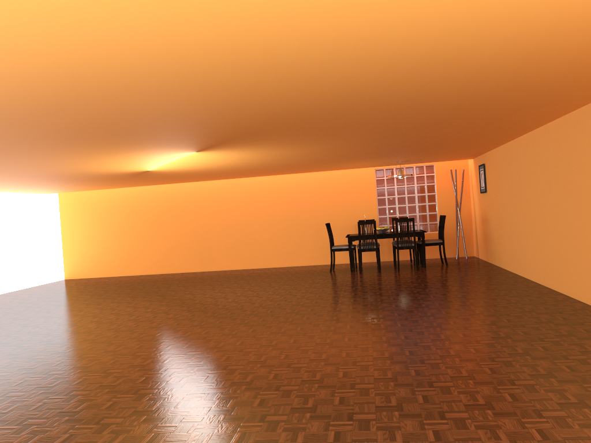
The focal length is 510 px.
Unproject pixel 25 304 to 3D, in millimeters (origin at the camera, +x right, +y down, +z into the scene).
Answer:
(-3711, 1147, 7039)

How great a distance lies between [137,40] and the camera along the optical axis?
2.06m

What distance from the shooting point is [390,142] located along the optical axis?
5772 millimetres

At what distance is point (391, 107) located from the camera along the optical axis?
380 cm

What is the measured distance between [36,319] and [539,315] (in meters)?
5.20

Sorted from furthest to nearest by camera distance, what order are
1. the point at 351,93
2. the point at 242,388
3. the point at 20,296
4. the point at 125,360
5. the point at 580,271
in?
1. the point at 20,296
2. the point at 580,271
3. the point at 125,360
4. the point at 351,93
5. the point at 242,388

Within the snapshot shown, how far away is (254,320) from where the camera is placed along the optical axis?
4852mm

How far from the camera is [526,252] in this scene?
6178 mm

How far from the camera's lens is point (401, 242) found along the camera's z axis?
7.83 metres

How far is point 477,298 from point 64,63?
4324 mm

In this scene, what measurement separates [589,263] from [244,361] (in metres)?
3.10

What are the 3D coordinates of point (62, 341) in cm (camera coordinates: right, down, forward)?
(-206, 106, 451)

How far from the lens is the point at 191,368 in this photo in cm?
340

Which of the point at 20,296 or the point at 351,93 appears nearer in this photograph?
the point at 351,93

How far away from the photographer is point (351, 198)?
31.2ft

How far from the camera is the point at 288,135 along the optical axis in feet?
15.7

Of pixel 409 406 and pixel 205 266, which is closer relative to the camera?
pixel 409 406

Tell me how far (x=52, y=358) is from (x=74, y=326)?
1295 millimetres

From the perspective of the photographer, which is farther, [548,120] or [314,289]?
[314,289]

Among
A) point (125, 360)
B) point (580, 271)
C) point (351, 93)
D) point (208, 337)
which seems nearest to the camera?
point (351, 93)

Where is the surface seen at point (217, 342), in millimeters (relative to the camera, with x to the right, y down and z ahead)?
(-620, 964, 4060)

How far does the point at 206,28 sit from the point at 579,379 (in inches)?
99.2

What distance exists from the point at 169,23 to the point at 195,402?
75.2 inches
